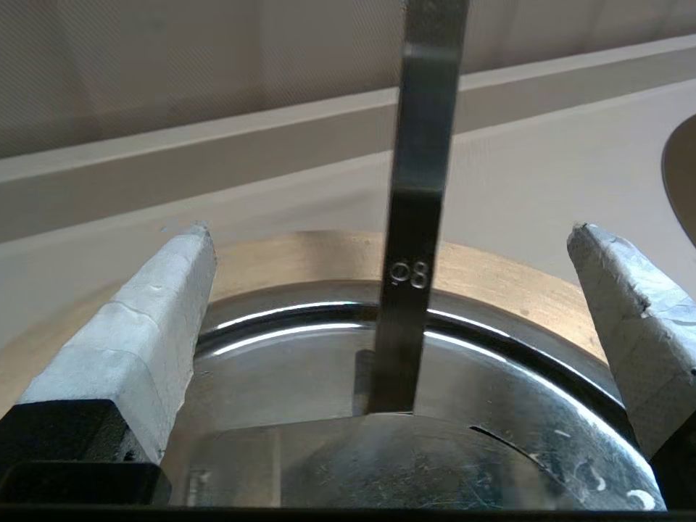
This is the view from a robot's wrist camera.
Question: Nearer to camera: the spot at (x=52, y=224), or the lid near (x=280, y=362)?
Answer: The lid near (x=280, y=362), I think.

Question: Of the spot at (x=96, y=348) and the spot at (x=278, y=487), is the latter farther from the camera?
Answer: yes

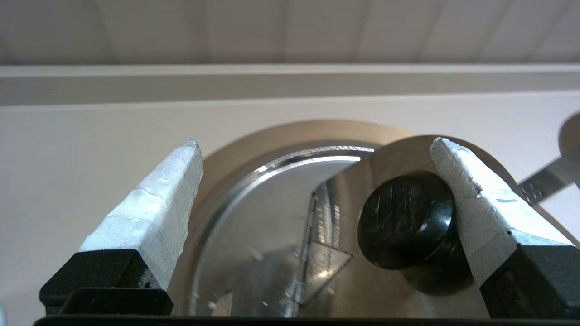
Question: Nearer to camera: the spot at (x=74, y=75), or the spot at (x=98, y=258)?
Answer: The spot at (x=98, y=258), I think.

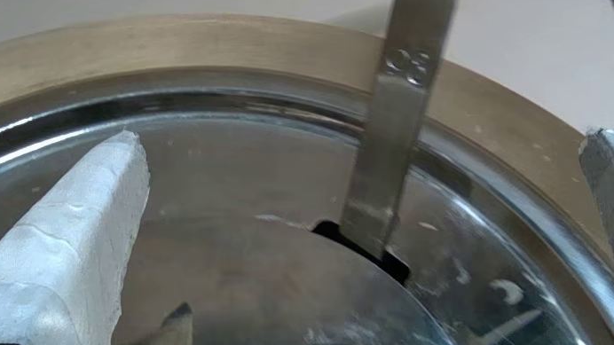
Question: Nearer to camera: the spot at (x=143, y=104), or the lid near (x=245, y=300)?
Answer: The lid near (x=245, y=300), I think.

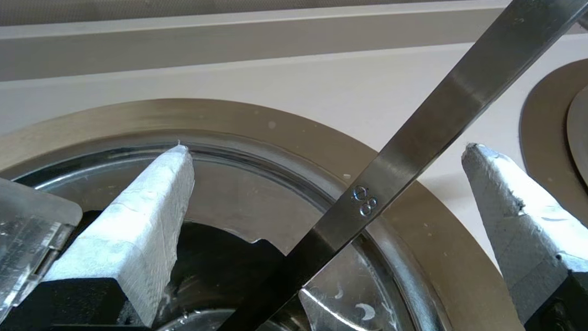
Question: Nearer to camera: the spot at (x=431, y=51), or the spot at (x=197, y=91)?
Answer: The spot at (x=197, y=91), I think.

